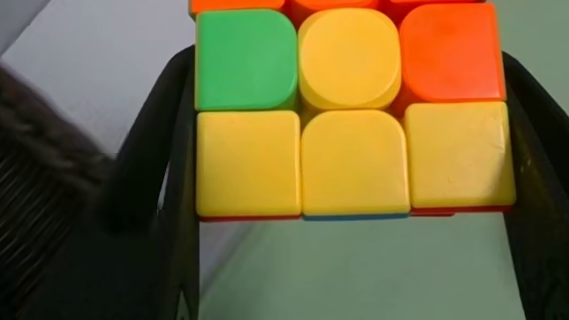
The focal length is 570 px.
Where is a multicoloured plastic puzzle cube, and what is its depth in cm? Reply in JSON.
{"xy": [352, 89], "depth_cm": 10.8}
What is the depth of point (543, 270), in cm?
9.3
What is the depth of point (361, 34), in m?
0.11
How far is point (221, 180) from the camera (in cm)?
10.6
